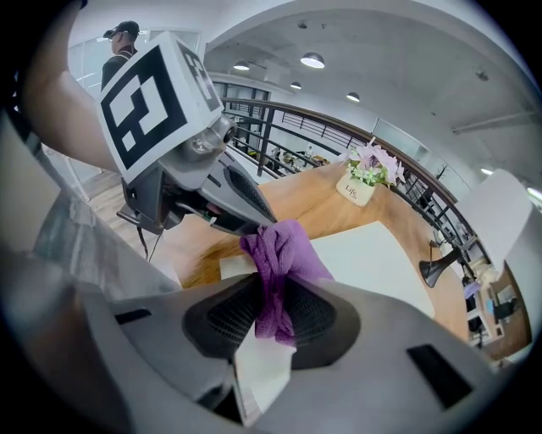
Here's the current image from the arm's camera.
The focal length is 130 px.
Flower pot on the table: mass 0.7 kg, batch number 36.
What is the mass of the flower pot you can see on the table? The flower pot has a mass of 0.7 kg.
At what distance from the camera does the spot at pixel [195, 247] appear? Use centimetres. 19.0
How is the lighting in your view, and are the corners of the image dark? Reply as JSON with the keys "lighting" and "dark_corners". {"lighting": "bright", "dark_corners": true}
Give the depth of the spot at pixel [368, 134] relative to the camera. Use centimetres. 68.4
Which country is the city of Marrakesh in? Morocco
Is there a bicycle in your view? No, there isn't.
When you look at this photo, can you tell me which of the two, the point at [373, 263] or the spot at pixel [275, 135], is positioned farther away from the camera that took it? spot at pixel [275, 135]
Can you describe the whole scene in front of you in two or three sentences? Two grippers, one of them carrying a black-and-white marker cube, are holding a crumpled purple cloth over a wooden table. A pot of flowers and some pale, flat material are also on the table. Behind it are a railing, a white ceiling with round lights, and a person in a dark cap.
What's the depth to the point at [279, 254]? Use centimetres. 10.5
